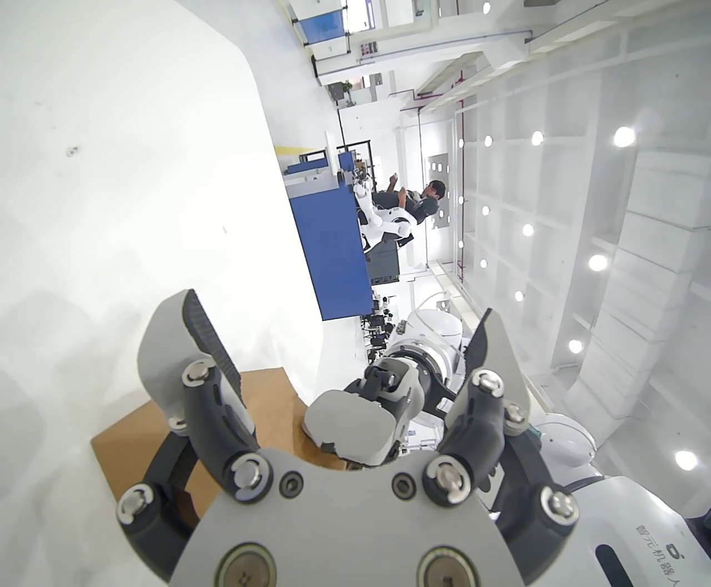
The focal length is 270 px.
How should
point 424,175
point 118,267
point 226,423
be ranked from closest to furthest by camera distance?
1. point 226,423
2. point 118,267
3. point 424,175

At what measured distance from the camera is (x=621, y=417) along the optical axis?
422.2 centimetres

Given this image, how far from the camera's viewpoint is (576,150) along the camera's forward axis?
4.12 meters

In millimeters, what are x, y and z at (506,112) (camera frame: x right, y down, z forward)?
(3406, -3995, 5369)

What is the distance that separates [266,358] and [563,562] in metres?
0.49

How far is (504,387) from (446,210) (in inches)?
310.87

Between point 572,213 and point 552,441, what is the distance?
5.59m

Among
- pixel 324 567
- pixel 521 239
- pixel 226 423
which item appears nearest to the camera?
pixel 324 567

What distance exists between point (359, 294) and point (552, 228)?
5.41 metres

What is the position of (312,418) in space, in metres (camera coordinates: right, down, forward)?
(-0.023, 0.079, 0.178)

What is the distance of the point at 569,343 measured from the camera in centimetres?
516.1

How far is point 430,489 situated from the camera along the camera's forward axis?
0.06m

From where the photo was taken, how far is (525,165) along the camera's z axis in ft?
16.92

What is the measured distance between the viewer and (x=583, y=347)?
5.08 m

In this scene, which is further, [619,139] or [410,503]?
[619,139]

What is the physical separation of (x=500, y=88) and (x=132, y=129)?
7.62 metres

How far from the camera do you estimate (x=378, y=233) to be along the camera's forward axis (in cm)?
245.3

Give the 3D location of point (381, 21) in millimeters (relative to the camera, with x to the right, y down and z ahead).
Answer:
(653, -5112, 4541)

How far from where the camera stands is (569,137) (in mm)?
4198

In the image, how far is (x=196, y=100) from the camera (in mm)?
270

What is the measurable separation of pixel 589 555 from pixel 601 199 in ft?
18.85

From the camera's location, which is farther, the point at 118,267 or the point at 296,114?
the point at 296,114

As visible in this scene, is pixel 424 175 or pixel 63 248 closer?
pixel 63 248
